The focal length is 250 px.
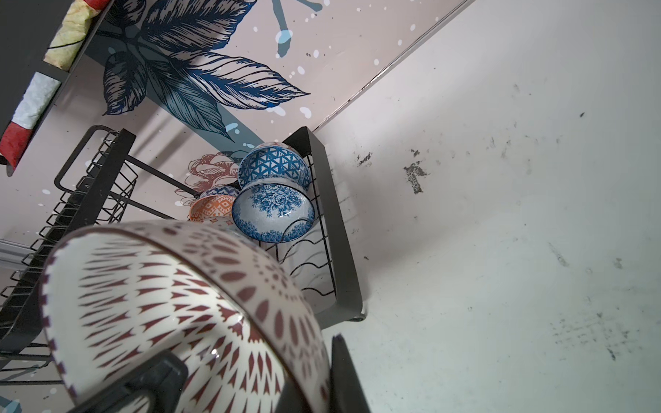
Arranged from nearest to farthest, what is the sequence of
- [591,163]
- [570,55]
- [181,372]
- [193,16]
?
[181,372], [591,163], [570,55], [193,16]

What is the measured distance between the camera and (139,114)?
0.457m

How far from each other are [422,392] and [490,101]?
318mm

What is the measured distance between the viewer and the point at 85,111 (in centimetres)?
43.2

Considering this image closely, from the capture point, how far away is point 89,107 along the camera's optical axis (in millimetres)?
429

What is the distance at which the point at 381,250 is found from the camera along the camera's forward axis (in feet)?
1.031

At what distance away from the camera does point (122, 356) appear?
108 mm

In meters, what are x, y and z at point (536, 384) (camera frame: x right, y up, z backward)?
(0.158, -0.128, -0.195)

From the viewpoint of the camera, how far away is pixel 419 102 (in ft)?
1.245

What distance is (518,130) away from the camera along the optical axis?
28.2cm

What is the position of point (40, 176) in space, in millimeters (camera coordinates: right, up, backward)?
(-603, 58, -489)

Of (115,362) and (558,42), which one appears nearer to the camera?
(115,362)

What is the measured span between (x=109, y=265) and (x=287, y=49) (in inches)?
17.61

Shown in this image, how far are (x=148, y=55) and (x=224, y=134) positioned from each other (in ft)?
0.557

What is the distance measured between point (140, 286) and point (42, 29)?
297mm

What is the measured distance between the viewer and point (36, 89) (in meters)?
0.261

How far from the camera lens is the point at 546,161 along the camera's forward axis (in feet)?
0.833

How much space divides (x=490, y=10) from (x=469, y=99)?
0.157 metres

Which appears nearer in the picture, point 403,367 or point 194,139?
point 403,367

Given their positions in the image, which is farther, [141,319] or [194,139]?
[194,139]

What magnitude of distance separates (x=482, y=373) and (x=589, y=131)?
0.235m

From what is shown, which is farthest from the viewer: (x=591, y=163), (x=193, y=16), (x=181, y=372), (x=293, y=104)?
(x=293, y=104)

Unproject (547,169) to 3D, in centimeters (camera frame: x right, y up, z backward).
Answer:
(21.3, 3.4, -25.0)
